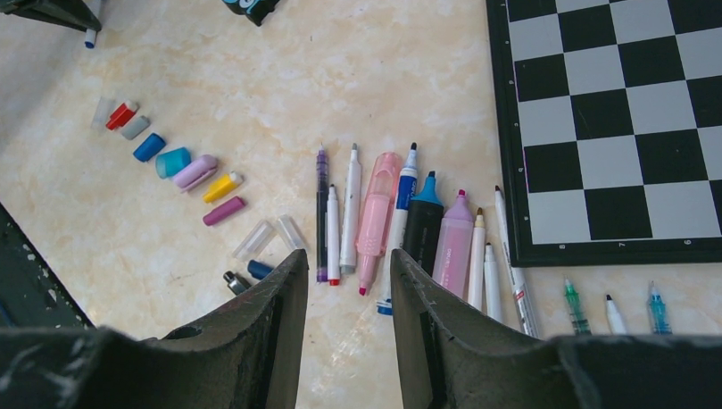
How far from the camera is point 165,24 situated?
458 millimetres

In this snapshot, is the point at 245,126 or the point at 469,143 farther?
the point at 245,126

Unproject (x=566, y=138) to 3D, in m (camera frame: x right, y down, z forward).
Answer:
(0.146, -0.047, 0.274)

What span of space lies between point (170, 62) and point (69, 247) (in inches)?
9.22

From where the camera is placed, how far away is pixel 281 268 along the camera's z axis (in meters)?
0.120

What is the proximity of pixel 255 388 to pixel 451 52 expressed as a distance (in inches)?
13.13

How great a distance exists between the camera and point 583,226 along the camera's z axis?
257mm

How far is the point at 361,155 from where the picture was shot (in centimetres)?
34.0

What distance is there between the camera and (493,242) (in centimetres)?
28.8

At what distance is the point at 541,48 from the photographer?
29.5 centimetres

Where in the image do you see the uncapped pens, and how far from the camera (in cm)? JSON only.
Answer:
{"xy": [401, 221], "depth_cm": 30.1}

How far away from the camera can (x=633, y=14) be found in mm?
281

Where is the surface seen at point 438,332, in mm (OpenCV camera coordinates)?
(15, 25, 75)

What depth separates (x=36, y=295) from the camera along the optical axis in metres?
0.408

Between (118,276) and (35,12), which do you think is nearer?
(118,276)

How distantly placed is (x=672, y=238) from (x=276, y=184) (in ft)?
0.989

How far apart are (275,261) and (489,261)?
7.04 inches

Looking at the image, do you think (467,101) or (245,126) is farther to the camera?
(245,126)
